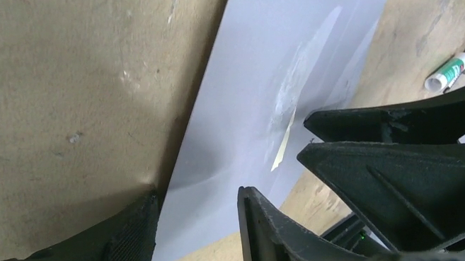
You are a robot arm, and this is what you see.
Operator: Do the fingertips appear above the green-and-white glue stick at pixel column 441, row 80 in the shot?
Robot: No
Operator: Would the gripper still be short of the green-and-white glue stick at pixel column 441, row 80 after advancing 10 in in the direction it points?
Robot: No
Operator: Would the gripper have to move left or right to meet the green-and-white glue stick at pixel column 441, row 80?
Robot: right
